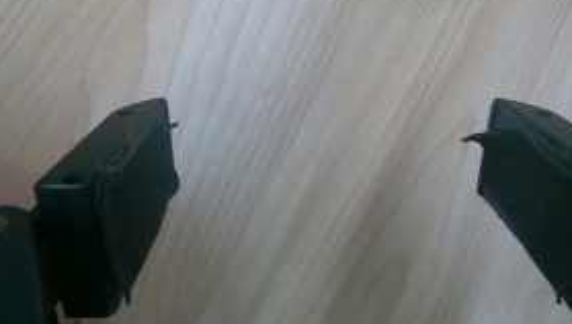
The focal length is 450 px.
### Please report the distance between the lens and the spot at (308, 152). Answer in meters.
0.151 meters

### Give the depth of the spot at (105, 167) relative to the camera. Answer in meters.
0.075 meters

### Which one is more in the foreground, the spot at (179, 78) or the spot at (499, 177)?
the spot at (499, 177)

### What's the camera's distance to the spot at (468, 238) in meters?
0.138 meters

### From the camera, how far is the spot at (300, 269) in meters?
0.145 meters

